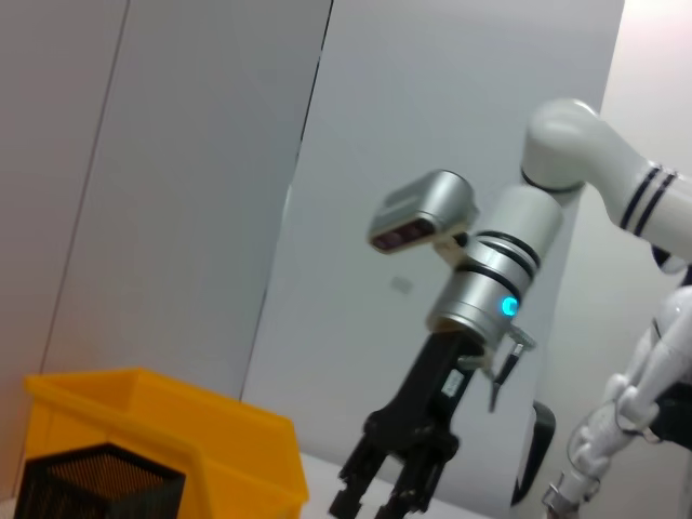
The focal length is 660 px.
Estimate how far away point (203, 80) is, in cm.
72.2
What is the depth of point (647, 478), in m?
2.365
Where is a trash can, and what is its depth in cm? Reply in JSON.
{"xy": [162, 434], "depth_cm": 49.1}
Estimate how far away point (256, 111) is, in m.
0.838
